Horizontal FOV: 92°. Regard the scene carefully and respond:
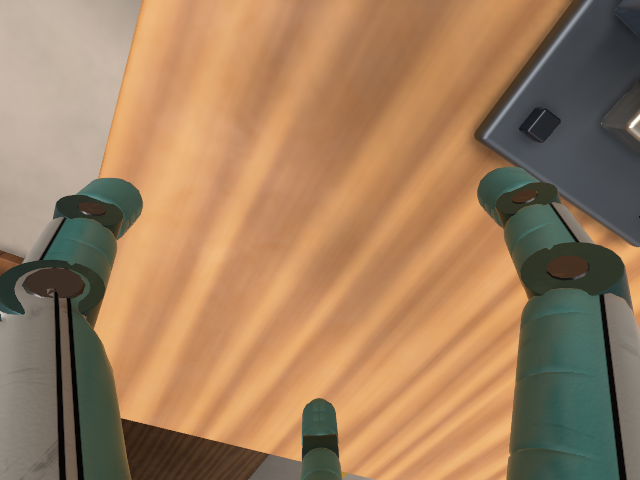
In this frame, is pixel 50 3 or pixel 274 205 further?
pixel 50 3

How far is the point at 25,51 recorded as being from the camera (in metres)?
0.817

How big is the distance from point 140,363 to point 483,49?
0.374m

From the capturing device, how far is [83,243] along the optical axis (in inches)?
3.16

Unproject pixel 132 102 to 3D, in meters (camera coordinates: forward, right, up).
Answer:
(0.192, -0.116, 0.085)

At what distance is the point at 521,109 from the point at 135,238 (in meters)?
0.280

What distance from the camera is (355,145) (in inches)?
8.33

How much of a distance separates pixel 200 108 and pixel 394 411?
359 mm

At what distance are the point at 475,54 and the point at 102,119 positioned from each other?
3.433 feet

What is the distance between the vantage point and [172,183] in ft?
0.712

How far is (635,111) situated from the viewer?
18.0 cm

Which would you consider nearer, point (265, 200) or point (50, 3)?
point (265, 200)

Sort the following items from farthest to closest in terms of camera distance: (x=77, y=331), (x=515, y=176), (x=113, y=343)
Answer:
(x=113, y=343), (x=515, y=176), (x=77, y=331)

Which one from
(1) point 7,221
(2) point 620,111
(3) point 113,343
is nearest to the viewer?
(2) point 620,111

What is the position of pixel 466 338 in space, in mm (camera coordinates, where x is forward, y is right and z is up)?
(306, 144, -97)

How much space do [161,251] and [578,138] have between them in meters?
0.304

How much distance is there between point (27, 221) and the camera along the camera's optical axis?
1.038m

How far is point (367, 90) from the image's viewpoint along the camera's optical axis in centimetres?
19.6

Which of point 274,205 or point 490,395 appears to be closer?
point 274,205

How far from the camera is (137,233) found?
23.4cm

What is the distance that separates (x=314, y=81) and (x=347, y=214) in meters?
0.093

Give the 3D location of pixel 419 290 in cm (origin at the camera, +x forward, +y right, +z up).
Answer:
(27.4, 8.8, -4.4)

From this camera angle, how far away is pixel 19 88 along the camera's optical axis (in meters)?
0.856
